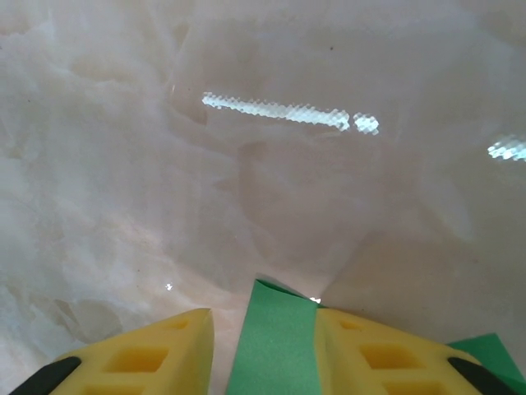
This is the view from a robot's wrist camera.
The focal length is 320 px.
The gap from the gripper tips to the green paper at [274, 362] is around 2.0 cm.
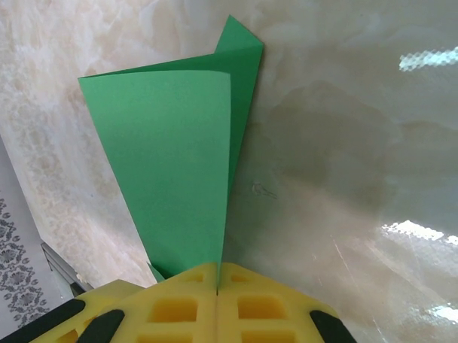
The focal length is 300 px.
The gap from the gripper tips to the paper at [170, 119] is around 5.8 cm.
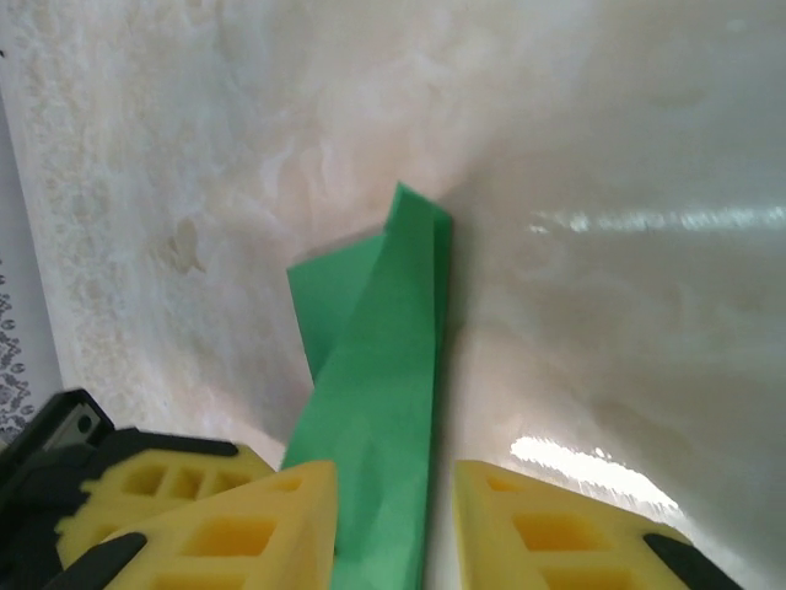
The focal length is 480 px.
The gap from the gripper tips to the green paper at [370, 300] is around 3.8 cm.
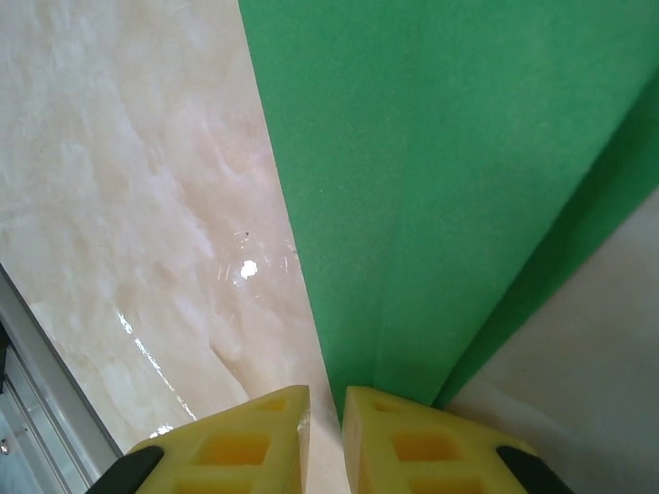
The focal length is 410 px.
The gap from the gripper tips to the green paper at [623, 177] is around 7.2 cm.
